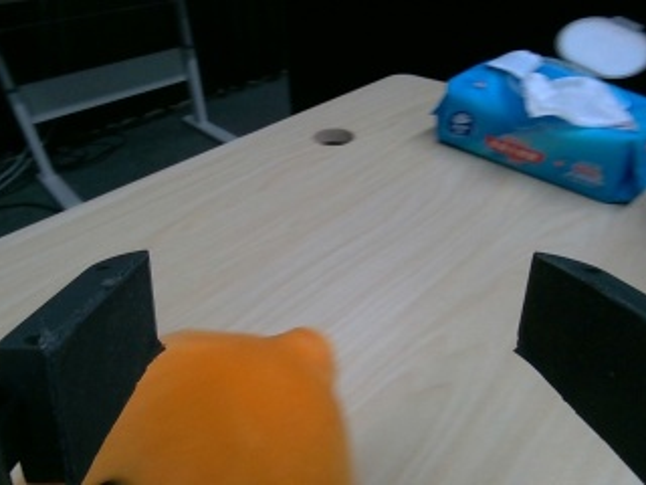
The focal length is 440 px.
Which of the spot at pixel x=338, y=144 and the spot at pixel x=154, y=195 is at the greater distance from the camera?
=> the spot at pixel x=338, y=144
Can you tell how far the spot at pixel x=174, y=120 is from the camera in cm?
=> approx. 236.4 cm
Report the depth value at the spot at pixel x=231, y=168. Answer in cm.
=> approx. 47.6 cm
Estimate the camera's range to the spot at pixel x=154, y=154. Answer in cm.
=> approx. 206.2 cm
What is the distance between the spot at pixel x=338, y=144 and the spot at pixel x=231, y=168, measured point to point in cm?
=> approx. 12.9 cm
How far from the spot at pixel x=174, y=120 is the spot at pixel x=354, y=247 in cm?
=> approx. 227.1 cm
